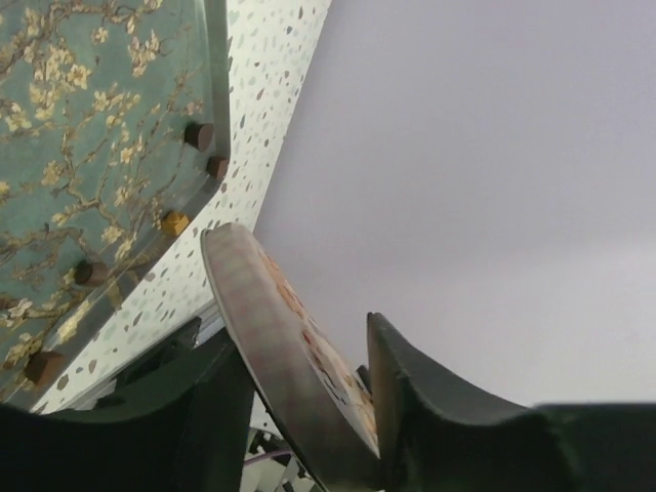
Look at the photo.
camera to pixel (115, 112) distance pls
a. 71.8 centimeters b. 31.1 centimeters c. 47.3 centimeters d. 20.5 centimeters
b.

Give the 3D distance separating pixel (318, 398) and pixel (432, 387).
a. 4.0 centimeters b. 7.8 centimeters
a.

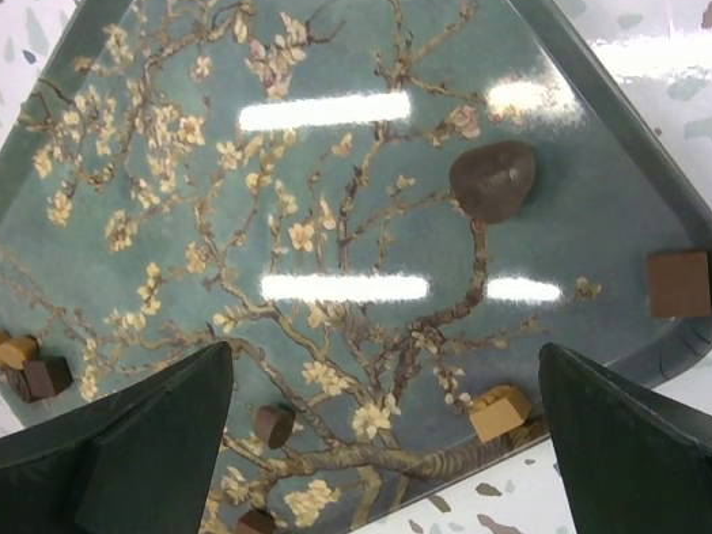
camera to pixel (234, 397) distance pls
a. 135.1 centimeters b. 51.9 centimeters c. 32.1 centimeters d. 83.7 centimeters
c.

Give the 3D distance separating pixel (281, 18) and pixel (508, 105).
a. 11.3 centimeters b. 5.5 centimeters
a.

